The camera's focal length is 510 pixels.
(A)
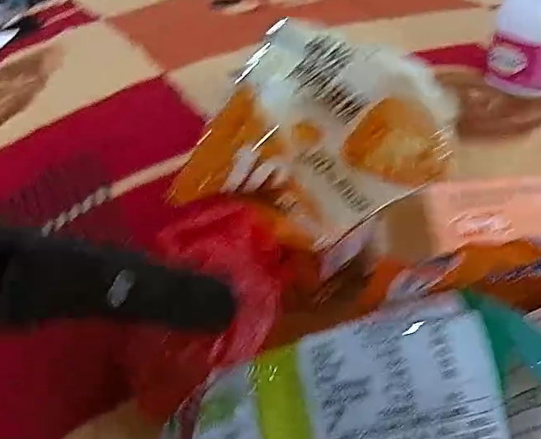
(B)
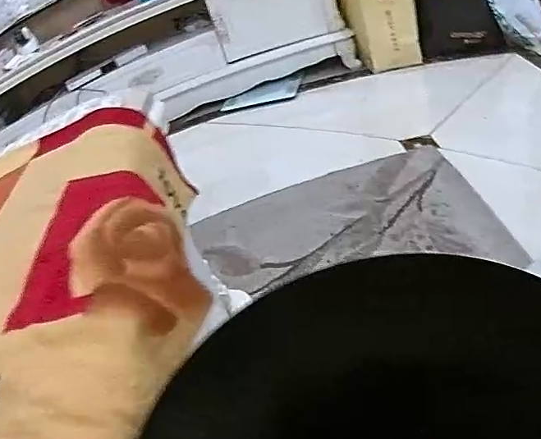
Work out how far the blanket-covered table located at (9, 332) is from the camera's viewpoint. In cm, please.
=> Depth: 23.7cm.
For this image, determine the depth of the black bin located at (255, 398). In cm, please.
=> Roughly 21.1cm from the viewpoint.
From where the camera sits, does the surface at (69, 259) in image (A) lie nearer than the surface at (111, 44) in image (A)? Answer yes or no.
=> Yes.
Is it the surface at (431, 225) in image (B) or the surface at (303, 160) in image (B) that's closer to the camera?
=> The surface at (431, 225) in image (B), I think.
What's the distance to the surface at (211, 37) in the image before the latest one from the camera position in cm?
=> Roughly 43.8cm.
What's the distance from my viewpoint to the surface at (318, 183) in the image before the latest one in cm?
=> 18.7cm, roughly.
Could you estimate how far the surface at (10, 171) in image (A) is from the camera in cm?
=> Close to 31.6cm.
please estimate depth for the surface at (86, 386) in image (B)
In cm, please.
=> 19.4cm from the camera.
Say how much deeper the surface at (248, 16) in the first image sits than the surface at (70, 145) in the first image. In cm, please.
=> Close to 15.1cm.
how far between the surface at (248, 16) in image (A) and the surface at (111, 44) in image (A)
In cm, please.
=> I'd say 13.4cm.
